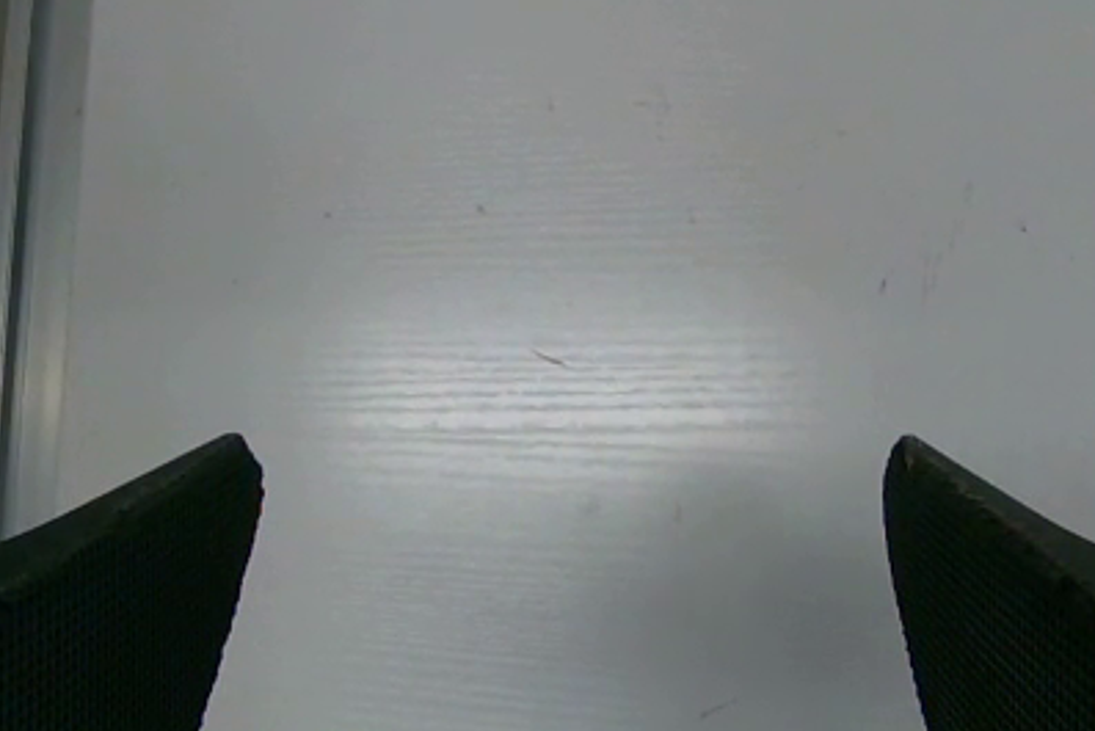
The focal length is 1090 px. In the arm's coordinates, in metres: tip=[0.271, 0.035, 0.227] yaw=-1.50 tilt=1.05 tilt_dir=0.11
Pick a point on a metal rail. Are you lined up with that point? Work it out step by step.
Metal rail: pixel (28, 211)
Going straight down, the gripper lands at: (641, 486)
Error right in the picture ≈ -0.227 m
Error up in the picture ≈ 0.099 m
Picture right, in the arm's axes = (cos(yaw), sin(yaw)) = (cos(-1.50), sin(-1.50)) = (0.071, -0.997)
Picture up, in the arm's axes = (-sin(yaw), cos(yaw)) = (0.997, 0.071)
Move = error right × picture right + error up × picture up = -0.227 × (0.071, -0.997) + 0.099 × (0.997, 0.071) = (0.083, 0.233) m
Goal = tip + move = (0.271, 0.035) + (0.083, 0.233) = (0.354, 0.268) m
Length of the move = √(0.083² + 0.233²) = 0.247 m
Lined up (within 0.02 m)? 0.247 ≥ 0.02, so no
